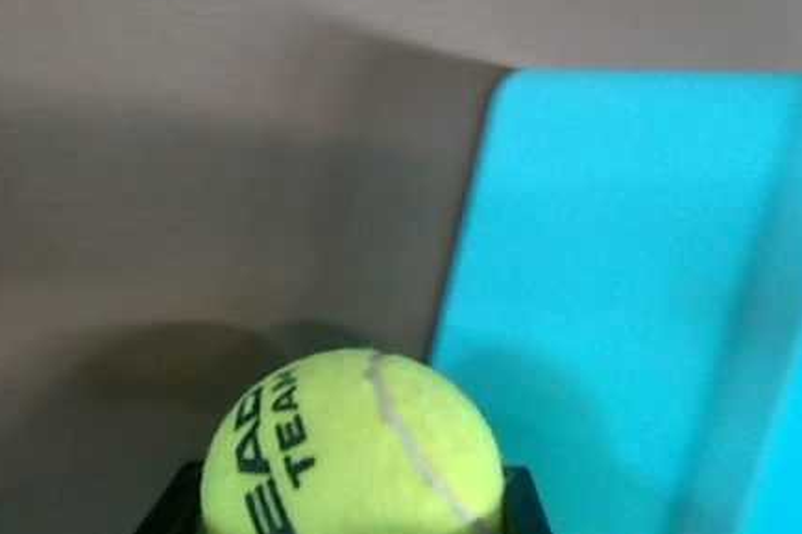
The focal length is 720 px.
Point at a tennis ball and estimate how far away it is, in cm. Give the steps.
Pixel: (352, 531)
Endpoints: (202, 514), (499, 514)
Size in pixels = 499 - 202 = 297 px
Actual size ≈ 5.4 cm
Depth = focal length × actual size / size in pixels = 720 × 5.4 / 297 = 13.1 cm
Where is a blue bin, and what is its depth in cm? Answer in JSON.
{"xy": [717, 302], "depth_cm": 15.8}
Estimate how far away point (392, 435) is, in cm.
12.8
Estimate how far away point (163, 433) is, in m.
0.16
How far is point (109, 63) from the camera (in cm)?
13.6
